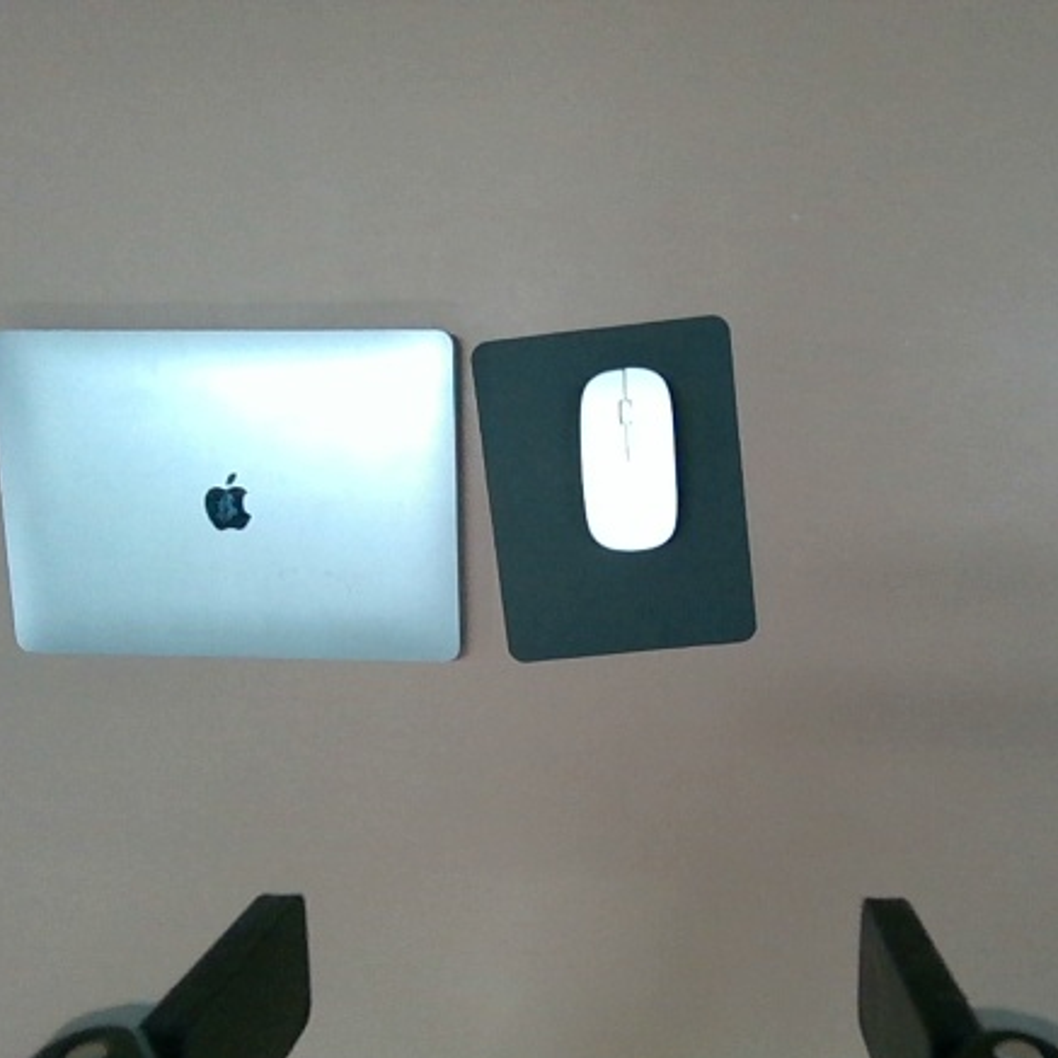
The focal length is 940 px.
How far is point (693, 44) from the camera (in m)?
0.56
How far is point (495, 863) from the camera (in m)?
0.65
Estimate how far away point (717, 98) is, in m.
0.56
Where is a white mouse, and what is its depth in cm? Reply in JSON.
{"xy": [625, 405], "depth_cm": 57.9}
